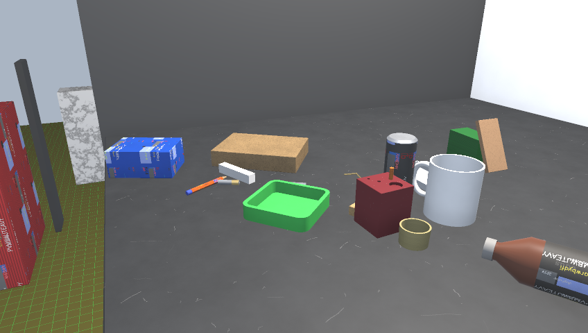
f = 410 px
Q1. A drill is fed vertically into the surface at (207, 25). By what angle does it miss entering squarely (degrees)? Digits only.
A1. 90

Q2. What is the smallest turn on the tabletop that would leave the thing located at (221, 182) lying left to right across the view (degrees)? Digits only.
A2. 4

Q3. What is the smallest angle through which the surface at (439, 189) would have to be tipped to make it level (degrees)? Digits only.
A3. 90

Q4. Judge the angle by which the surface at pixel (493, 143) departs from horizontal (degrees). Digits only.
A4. 63

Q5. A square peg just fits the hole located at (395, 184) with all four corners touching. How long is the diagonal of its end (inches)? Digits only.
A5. 0.9

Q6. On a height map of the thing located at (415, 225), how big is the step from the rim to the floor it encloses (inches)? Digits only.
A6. 1.0

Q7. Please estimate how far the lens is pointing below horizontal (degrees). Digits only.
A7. 22

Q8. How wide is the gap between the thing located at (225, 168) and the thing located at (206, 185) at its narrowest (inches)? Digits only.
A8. 0.4

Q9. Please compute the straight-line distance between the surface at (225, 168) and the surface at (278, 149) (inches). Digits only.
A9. 5.2

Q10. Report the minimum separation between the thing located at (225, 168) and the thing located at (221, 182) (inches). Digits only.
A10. 0.5

